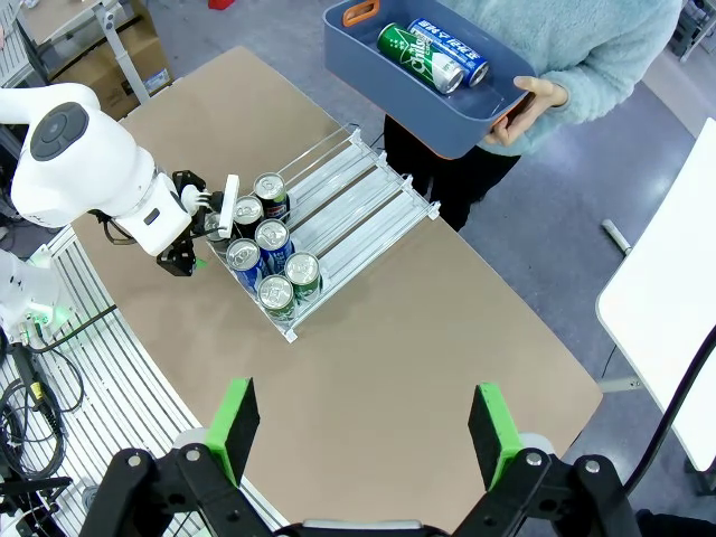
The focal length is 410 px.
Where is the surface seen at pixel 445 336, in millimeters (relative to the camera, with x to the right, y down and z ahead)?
(163, 101, 712)

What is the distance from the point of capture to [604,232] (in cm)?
183.9

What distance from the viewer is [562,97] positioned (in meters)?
0.52

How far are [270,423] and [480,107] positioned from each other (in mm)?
631

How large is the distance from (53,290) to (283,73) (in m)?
1.63

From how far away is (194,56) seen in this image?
6.275 ft

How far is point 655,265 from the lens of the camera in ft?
2.62

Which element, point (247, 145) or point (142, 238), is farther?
point (247, 145)

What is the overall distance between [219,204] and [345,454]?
45.2 centimetres

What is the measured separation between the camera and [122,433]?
73.9 centimetres

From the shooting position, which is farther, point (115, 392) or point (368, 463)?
point (115, 392)

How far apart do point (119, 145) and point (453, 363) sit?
61.6 centimetres

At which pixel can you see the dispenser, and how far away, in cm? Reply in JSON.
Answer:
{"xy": [359, 189], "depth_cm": 78.2}

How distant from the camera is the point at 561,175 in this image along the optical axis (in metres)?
1.91

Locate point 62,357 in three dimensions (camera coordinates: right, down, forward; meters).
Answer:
(-0.699, 0.184, 0.768)

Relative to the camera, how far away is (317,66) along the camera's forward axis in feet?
6.37

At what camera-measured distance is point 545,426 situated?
674 millimetres
